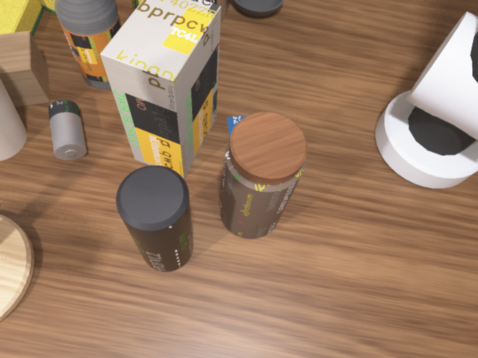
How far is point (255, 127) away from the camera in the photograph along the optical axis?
29.6 centimetres

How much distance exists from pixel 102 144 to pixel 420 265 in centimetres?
38.1

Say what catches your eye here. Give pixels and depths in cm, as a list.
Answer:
- can (157, 215): 26.9 cm
- jar (261, 172): 27.9 cm

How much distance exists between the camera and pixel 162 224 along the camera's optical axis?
0.268 meters

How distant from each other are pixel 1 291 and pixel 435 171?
1.501ft

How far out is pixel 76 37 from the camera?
1.328 feet

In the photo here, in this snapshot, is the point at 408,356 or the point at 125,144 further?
the point at 125,144

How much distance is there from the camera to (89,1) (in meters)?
0.380

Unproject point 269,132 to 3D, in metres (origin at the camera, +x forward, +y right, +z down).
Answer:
(0.296, 0.024, -0.036)

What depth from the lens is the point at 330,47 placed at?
0.545 m

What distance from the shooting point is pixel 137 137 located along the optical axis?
388 millimetres

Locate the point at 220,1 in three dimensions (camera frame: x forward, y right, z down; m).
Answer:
(0.506, -0.024, -0.237)

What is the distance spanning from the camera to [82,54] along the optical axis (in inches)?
16.78

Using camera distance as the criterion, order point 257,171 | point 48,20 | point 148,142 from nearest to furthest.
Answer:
point 257,171 → point 148,142 → point 48,20

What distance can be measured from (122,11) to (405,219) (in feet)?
1.541

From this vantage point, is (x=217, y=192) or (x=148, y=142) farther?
(x=217, y=192)

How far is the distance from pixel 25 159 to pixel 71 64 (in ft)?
0.473

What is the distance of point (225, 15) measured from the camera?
548mm
